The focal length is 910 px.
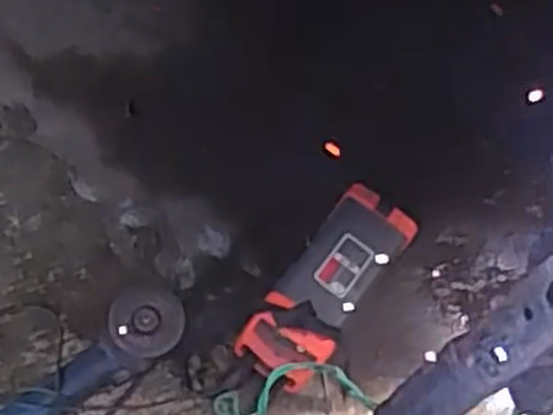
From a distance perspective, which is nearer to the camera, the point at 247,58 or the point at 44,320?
the point at 44,320

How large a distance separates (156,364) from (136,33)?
1.708ft

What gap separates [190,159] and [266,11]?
0.803 feet

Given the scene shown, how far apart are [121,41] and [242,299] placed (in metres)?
0.456

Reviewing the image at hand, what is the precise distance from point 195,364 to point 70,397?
0.175 m

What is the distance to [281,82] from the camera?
1334 mm

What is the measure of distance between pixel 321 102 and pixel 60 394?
547 millimetres

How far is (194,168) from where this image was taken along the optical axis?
4.344 feet

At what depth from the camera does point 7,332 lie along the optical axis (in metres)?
1.206

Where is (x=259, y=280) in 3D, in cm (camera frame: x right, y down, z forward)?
(-2.3, 10.1, 127.4)

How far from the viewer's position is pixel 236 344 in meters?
1.208

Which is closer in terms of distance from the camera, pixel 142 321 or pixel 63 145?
pixel 142 321

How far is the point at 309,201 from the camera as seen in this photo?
1.297 m

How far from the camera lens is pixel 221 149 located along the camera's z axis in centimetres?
132.7

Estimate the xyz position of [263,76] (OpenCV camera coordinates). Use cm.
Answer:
(-1.9, -19.2, 133.9)

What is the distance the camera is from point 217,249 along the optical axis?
4.224ft

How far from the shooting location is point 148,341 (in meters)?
1.137

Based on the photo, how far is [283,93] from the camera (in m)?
1.332

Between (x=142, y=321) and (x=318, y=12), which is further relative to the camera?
(x=318, y=12)

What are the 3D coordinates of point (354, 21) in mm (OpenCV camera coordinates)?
(111, -264, 1306)

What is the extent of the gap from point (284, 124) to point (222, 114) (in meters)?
0.094
